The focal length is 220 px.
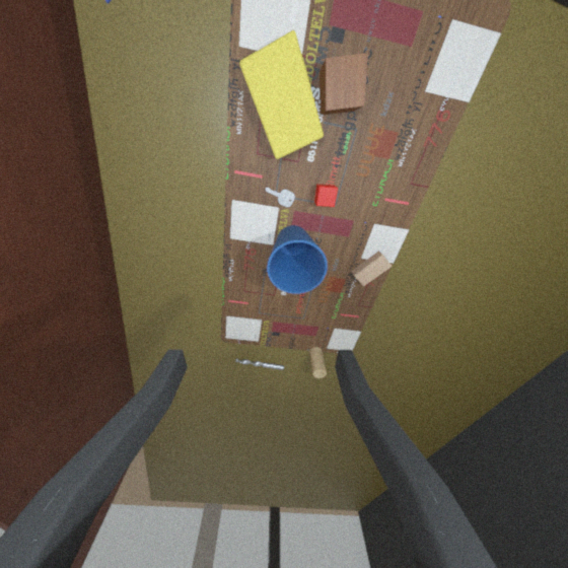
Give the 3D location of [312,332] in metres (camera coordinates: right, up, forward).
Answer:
(0.072, -0.119, 0.548)

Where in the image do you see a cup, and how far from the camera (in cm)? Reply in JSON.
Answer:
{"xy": [296, 262], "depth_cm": 41.5}

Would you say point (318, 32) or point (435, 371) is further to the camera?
point (435, 371)

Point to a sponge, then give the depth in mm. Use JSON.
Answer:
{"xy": [283, 94], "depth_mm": 282}

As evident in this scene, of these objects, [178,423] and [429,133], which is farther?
[178,423]

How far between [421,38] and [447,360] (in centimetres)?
68.4

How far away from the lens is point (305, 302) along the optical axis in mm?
501

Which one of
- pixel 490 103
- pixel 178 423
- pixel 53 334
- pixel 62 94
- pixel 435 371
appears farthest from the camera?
pixel 178 423

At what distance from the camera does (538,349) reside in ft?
1.969

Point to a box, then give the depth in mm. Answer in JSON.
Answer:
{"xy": [371, 268], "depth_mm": 434}

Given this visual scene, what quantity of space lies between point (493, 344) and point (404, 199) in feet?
1.648

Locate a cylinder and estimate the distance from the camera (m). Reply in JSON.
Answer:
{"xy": [317, 362], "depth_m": 0.534}

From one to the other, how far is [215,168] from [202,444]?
94.5cm

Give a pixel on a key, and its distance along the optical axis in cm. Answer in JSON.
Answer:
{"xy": [283, 197], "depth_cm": 38.0}

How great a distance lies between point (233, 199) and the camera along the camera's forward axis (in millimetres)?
382

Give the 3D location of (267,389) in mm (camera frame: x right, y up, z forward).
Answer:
(-50, -319, 667)

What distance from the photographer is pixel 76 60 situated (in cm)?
46.5

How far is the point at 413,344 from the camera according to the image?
57.9 centimetres

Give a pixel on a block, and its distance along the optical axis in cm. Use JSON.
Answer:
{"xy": [326, 195], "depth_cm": 35.4}

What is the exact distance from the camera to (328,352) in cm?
58.7

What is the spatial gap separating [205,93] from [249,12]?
102 millimetres

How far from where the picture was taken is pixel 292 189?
37.6 centimetres

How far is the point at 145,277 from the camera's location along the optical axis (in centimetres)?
45.8
